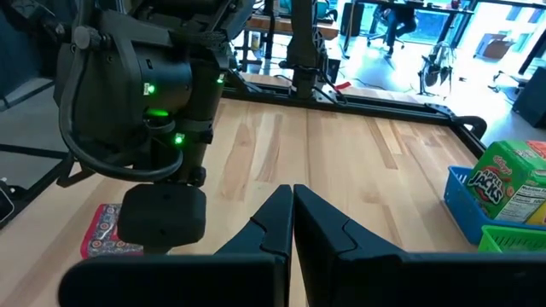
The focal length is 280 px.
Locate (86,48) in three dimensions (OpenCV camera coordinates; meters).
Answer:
(-0.101, -0.057, 0.151)

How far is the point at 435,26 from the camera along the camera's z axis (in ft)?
12.737

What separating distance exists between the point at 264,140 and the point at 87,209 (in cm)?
30.4

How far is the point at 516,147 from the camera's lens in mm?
350

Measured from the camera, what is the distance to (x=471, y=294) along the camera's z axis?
0.037 m

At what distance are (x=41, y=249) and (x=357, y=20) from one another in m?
4.575

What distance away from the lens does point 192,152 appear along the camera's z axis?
0.246m

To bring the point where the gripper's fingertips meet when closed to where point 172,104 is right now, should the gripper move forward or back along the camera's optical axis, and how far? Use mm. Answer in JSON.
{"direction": "forward", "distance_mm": 80}

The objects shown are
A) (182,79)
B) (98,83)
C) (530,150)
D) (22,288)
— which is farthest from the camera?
(530,150)

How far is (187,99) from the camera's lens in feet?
0.662

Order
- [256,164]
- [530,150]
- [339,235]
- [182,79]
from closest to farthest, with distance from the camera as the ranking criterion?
1. [339,235]
2. [182,79]
3. [530,150]
4. [256,164]

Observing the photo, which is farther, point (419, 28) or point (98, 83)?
point (419, 28)

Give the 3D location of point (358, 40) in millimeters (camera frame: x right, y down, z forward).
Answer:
(1381, -1764, 4379)

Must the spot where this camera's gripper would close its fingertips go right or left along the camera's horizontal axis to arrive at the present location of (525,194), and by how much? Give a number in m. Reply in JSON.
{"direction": "right", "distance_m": 0.291}

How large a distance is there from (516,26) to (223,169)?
16.107ft

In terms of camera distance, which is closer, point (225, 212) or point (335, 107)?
point (225, 212)

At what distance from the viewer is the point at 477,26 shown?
3.782 metres

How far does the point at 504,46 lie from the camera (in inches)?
149.82

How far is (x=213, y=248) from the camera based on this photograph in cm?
33.4

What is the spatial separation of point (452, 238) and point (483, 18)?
465.8 centimetres

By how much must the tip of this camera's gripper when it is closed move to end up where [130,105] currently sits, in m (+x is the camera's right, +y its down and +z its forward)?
(-0.091, -0.045, 0.048)

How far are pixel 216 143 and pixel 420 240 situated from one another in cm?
36.1

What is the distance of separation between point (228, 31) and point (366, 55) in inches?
169.21

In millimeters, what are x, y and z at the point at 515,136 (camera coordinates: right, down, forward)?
(2156, -132, 2425)

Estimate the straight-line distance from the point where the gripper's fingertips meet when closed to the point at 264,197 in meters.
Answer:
0.310

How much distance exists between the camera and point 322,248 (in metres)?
0.067

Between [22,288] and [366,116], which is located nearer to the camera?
[22,288]
